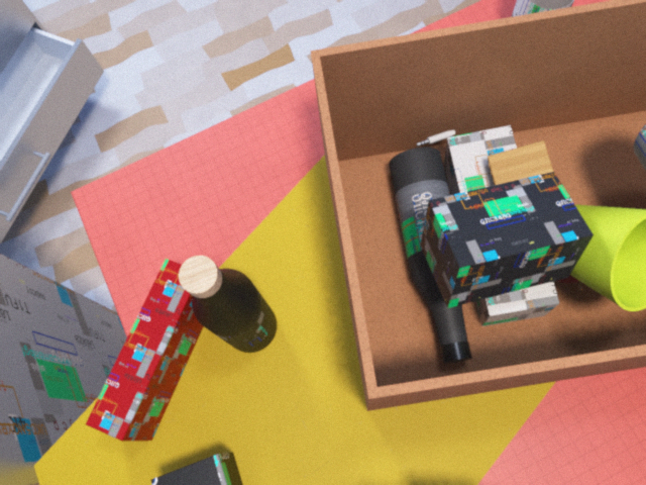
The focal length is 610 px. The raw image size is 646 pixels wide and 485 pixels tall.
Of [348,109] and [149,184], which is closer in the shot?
[348,109]

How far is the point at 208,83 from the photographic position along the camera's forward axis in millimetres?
1545

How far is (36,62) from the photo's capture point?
1.425 metres

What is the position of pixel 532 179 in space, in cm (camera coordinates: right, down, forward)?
(18.6, -5.6, 54.4)

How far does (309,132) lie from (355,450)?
1.235 feet

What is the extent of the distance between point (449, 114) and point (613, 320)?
28.5 centimetres

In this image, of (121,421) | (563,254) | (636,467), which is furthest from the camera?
(636,467)

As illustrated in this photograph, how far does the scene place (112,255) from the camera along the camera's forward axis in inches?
28.66

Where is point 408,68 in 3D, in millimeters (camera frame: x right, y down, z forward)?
(80, -163, 573)

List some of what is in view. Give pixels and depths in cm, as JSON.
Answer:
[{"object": "block", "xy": [520, 163], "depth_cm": 61.8}, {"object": "cup", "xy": [606, 252], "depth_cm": 51.8}, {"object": "bottle", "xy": [412, 198], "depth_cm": 66.1}]

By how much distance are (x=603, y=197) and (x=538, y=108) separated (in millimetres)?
129

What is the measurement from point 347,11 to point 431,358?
1.171 metres

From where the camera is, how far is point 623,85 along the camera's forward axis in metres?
0.667

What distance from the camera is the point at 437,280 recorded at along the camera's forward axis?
22.17 inches

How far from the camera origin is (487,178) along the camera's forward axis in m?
0.648

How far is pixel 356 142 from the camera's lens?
70.2 centimetres

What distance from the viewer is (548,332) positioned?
2.178 ft

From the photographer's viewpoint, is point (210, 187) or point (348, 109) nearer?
point (348, 109)
